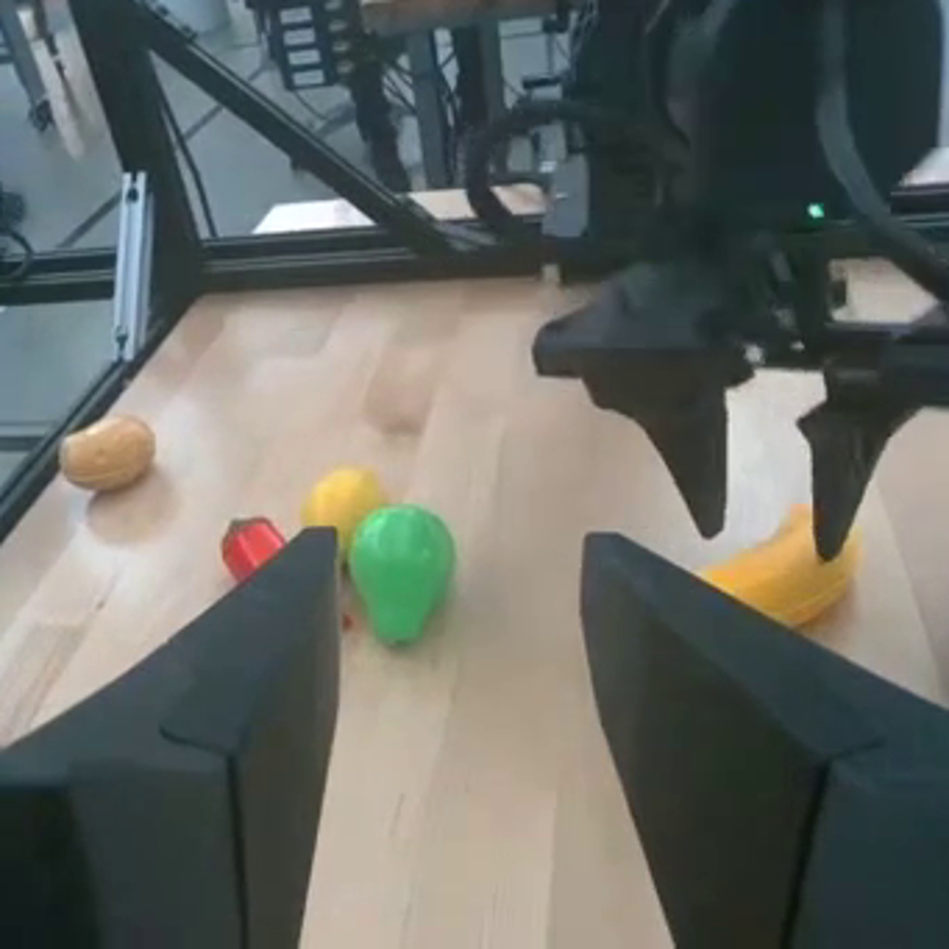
- If a conveyor moved the banana sideways until it reached the gripper, would it carry the banana left or right in the camera image?
= left
- Which side of the lemon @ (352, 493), left or right in the camera view, faces away from the banana?
= left
- To slide the red pepper @ (251, 535) toward the centre of the photo, which side of it should I push, right or left?
= left
